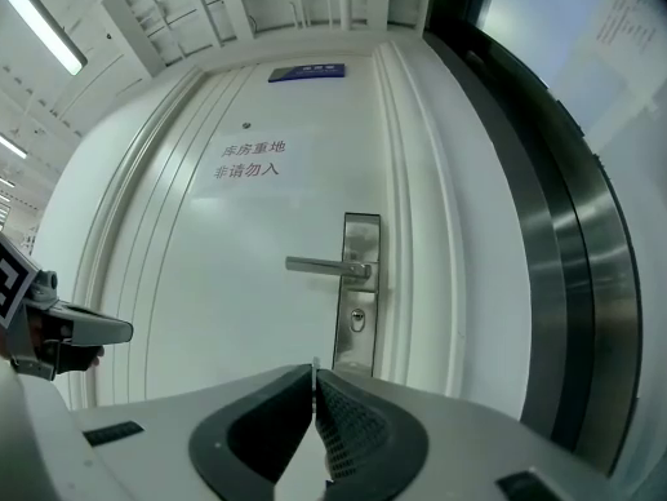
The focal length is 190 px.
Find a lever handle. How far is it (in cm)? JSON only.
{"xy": [324, 265], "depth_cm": 29.2}
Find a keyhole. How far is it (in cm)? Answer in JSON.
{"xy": [358, 318], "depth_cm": 32.9}
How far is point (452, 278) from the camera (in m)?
0.282
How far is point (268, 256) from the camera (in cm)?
38.0
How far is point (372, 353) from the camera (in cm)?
31.1
